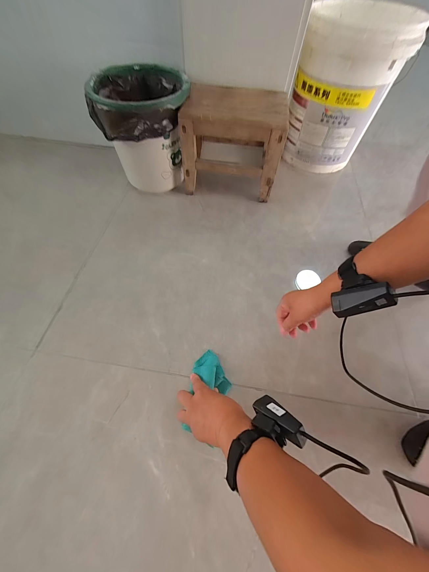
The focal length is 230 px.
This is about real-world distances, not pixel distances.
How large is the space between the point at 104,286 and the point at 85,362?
18.6 cm

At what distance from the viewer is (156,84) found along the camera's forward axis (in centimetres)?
65.7

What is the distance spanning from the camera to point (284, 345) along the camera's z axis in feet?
1.668

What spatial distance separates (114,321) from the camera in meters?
0.529

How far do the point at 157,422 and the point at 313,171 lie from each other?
920 mm

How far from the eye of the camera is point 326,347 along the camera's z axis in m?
0.500

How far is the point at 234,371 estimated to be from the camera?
0.479 metres

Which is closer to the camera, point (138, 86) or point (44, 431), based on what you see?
point (44, 431)

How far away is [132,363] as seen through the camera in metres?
0.484

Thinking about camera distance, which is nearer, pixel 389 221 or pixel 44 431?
pixel 44 431

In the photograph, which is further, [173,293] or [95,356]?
[173,293]

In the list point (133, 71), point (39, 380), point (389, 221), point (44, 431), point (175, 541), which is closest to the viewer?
point (175, 541)

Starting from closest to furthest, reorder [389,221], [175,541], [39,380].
[175,541] → [39,380] → [389,221]

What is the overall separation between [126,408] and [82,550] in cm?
19.0

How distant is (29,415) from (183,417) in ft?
0.987

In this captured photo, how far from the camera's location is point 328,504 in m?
0.177

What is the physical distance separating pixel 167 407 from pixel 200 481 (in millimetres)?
130

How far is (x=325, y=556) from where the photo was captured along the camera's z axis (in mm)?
139

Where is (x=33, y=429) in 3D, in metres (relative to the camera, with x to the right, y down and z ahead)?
(-0.334, 0.264, 0.418)

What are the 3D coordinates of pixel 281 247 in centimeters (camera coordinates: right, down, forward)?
(19.5, -11.0, 66.0)

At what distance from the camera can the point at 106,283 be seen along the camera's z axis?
0.577m

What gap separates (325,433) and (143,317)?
440 mm

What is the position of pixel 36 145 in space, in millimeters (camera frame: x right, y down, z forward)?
(-701, -550, 893)
